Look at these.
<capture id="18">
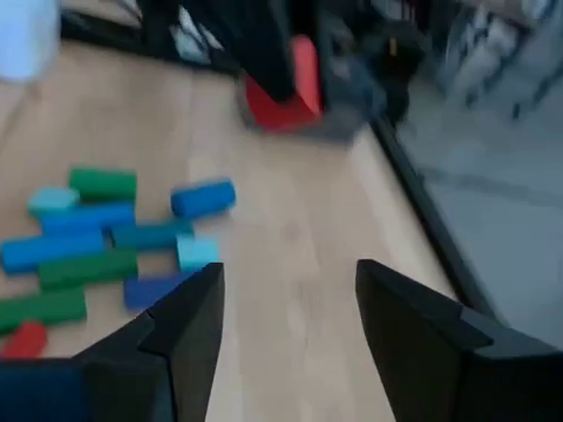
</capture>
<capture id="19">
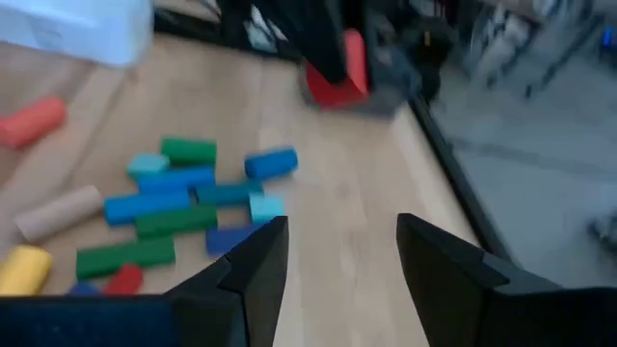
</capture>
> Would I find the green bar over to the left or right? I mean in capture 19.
left
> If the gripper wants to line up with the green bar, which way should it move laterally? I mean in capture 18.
left
